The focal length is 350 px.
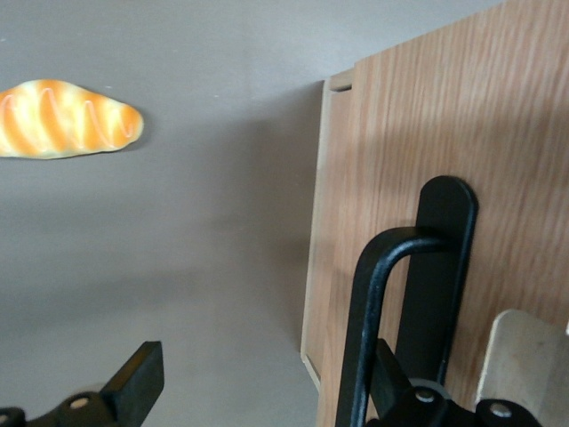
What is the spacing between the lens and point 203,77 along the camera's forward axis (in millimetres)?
334

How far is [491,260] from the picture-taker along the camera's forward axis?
0.129 metres

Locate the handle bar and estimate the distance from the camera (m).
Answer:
[369, 294], 0.133 m

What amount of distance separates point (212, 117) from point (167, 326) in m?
0.232

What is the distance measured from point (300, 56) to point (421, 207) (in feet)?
0.860

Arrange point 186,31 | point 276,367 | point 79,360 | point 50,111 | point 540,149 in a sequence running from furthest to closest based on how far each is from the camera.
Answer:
1. point 276,367
2. point 79,360
3. point 186,31
4. point 50,111
5. point 540,149

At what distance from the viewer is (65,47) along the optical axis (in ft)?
0.976

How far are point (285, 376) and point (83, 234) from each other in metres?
0.296

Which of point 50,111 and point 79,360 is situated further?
point 79,360

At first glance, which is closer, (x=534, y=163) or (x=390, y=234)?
(x=534, y=163)

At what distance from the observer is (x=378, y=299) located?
133 mm

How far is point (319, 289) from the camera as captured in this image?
39.1 centimetres

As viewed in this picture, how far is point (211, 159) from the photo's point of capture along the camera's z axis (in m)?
0.355

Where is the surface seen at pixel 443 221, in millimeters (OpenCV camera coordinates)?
(65, 1, 144)

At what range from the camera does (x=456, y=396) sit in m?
0.142

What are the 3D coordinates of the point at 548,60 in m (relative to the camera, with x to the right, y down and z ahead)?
(0.085, -0.051, 0.111)

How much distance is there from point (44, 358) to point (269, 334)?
24.0 centimetres

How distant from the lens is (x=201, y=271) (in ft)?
1.247
